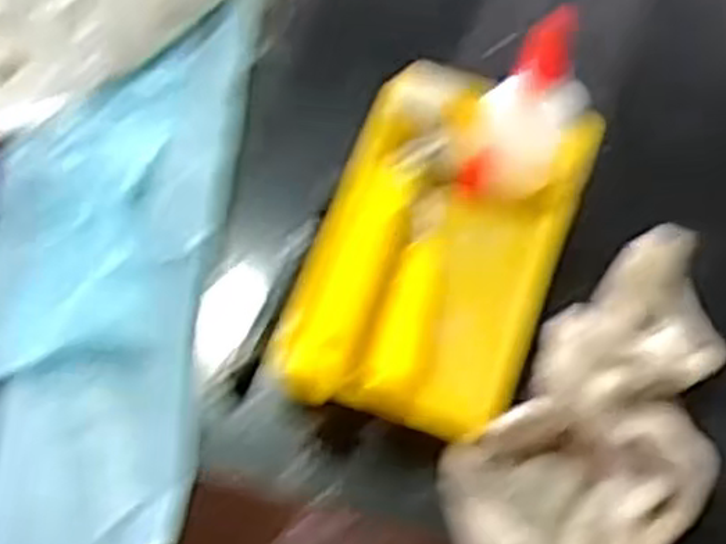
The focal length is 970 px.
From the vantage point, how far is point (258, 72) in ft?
1.956

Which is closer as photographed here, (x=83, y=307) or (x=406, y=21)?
(x=83, y=307)

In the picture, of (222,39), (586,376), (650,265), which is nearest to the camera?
(586,376)

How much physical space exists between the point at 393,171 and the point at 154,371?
0.170m

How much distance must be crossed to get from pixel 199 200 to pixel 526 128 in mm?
189

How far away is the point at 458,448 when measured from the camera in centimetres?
47.9

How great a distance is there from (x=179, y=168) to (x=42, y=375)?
14.4cm

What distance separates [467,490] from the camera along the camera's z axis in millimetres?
475

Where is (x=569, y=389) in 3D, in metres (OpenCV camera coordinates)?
(0.100, 0.057, 0.462)

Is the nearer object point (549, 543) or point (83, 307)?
point (549, 543)

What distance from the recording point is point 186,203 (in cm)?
56.1

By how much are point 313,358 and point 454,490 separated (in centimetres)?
9.6

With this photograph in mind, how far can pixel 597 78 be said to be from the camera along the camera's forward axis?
0.642 meters

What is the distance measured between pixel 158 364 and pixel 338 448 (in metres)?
0.107

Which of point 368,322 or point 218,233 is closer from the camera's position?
point 368,322

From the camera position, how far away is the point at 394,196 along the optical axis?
1.759 feet

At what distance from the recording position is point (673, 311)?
513 millimetres

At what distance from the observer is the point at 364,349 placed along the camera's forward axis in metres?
0.496

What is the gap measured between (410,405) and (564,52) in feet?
0.632

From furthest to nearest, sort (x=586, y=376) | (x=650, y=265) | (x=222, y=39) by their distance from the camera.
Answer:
(x=222, y=39)
(x=650, y=265)
(x=586, y=376)

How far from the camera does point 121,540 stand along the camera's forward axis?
1.558 feet

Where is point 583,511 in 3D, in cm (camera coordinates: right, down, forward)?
(10.7, 11.6, 46.0)

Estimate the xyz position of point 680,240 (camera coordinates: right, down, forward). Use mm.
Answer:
(170, -16, 514)
